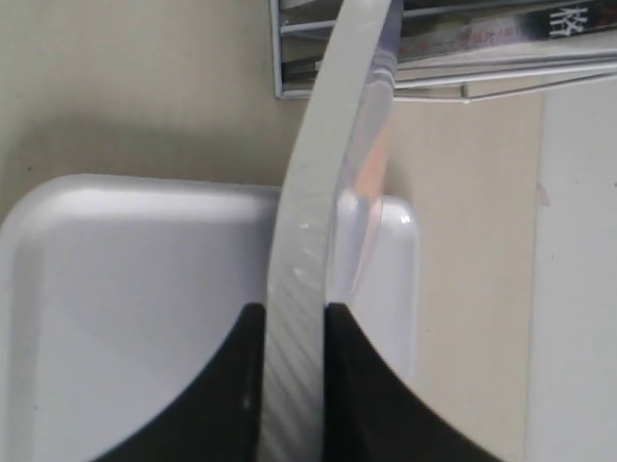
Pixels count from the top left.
**Question:** Give an estimate of the distance between the rack @ column 276, row 40 and pixel column 188, row 316. Spell it out.
**Answer:** Six inches.

**Question:** I want to know how far the tray @ column 120, row 291 is from the camera. Spell it out.
**Answer:** Nine inches.

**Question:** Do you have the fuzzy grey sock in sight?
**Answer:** No.

**Question:** Find the depth of pixel column 205, row 313. Spell it out.
**Answer:** Ten inches.

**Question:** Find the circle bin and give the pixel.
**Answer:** Not in view.

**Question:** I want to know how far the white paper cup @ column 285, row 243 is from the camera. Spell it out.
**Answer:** White paper cup not found.

